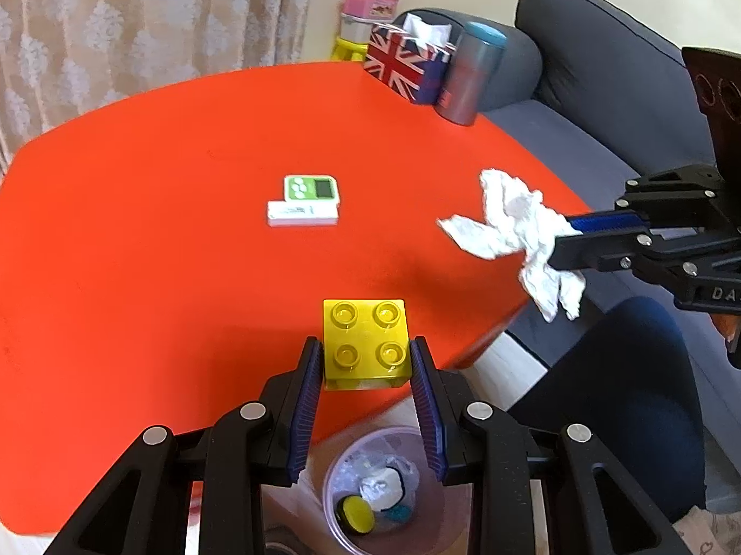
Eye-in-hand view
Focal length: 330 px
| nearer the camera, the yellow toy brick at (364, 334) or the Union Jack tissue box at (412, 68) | the yellow toy brick |
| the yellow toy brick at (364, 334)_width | 0.030 m |
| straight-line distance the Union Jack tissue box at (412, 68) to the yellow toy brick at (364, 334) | 0.464 m |
